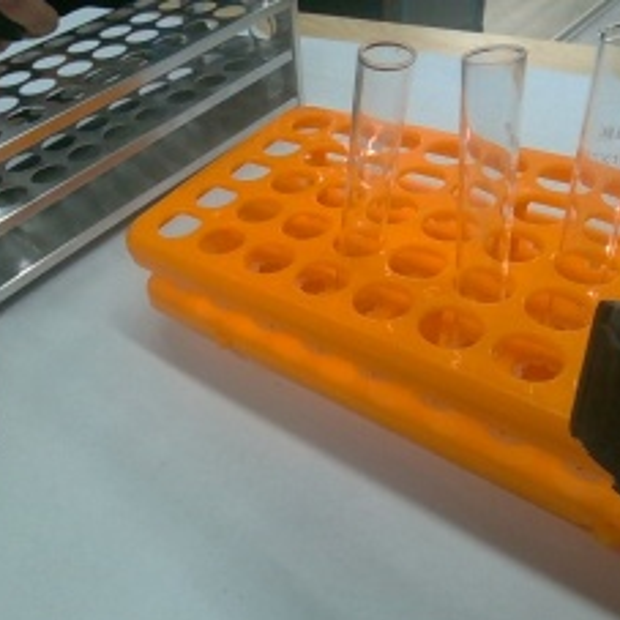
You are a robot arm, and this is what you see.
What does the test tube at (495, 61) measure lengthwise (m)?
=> about 0.072 m
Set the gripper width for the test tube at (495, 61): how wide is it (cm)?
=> about 1.5 cm
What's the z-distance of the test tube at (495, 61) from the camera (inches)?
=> about 5.6 in
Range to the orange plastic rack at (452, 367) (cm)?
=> about 16.2 cm
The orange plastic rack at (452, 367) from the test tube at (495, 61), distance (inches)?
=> about 3.1 in
